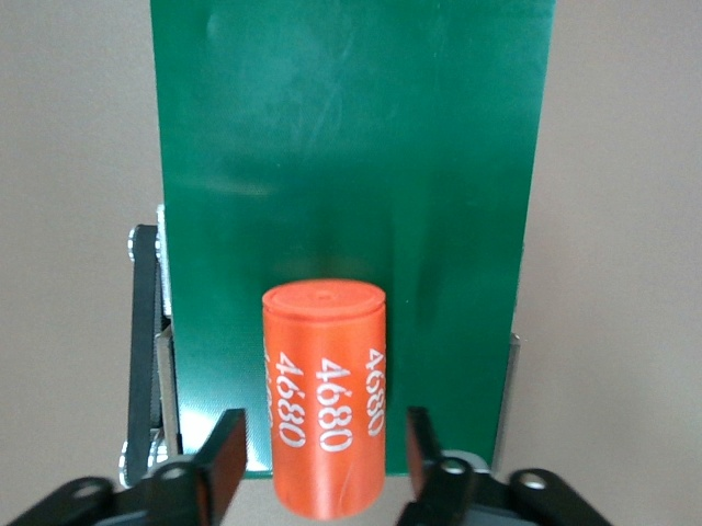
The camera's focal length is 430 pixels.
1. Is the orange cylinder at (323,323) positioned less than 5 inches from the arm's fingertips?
Yes.
